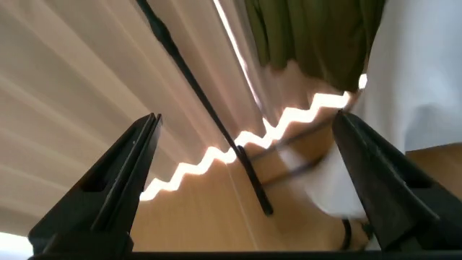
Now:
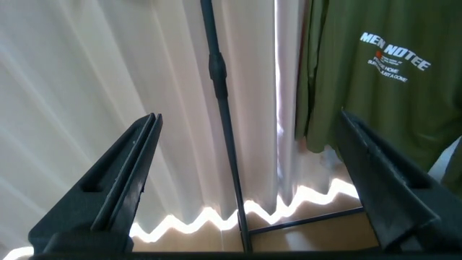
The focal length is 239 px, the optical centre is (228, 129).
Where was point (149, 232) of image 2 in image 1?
[168, 181]
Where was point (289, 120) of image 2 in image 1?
[246, 51]
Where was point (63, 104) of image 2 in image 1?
[52, 97]
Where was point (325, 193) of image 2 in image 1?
[308, 108]
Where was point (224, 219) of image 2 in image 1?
[225, 152]
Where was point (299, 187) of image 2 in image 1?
[284, 109]
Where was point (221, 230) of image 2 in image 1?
[226, 163]
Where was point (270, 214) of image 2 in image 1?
[262, 137]
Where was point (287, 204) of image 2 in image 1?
[274, 126]
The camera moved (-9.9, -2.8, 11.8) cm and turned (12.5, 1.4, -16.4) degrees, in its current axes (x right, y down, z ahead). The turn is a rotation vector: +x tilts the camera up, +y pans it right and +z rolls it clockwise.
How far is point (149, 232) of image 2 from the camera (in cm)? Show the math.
Same point in image 1: (168, 181)
Lens distortion: small
With the camera's turn undone = (168, 181) rotated by (-12.5, -1.4, 16.4) degrees = (137, 217)
Parallax in y = 217 - 232 = -15 px
Pixels from centre = 217 - 129 = 88 px
Depth = (focal length * move down - pixels from centre * move ahead) / parallax = (239 * (-2.8) - 88 * 11.8) / (-15) = (-669.2 - 1038.4) / (-15) = -1707.6 / (-15) = 113.8 cm
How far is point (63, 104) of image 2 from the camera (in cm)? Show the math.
Same point in image 1: (52, 97)
Lens distortion: small
With the camera's turn undone = (52, 97) rotated by (-12.5, -1.4, 16.4) degrees = (57, 100)
Parallax in x = 57 - 63 = -6 px, too small to triangulate
Depth: about 65.9 cm
